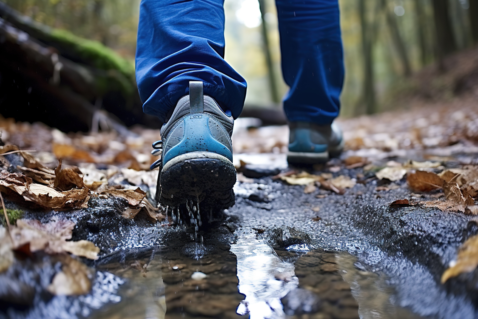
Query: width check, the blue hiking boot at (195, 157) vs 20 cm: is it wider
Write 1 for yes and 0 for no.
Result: 0
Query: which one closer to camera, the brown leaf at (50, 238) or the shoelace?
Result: the brown leaf
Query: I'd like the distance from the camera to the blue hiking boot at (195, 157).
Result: about 50.3 cm
